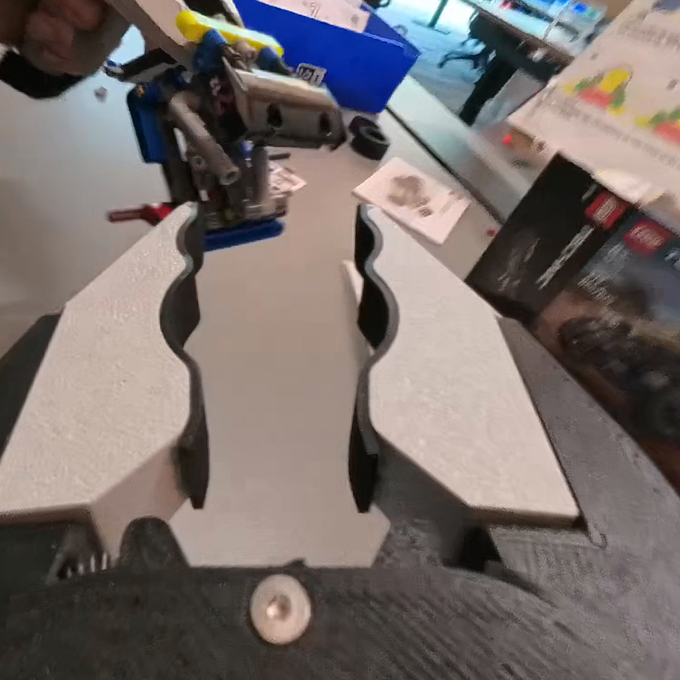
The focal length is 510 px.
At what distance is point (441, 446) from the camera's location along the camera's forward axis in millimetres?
75

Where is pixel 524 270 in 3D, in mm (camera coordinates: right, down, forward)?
(143, -63, 423)

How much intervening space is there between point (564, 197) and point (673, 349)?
0.12 m

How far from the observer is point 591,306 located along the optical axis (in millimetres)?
394

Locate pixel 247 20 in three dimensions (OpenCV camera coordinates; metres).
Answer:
(-0.107, -0.372, 0.524)

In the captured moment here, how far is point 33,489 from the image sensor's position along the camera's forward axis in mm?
64

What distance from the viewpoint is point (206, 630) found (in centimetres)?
5.3

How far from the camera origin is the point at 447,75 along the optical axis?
13.837 ft

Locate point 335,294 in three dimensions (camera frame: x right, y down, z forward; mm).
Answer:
(-6, -40, 389)

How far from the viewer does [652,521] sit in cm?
7.1

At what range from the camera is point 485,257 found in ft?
1.47

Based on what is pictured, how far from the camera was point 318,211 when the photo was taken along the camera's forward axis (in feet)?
1.52

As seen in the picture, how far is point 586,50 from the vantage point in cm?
52.4
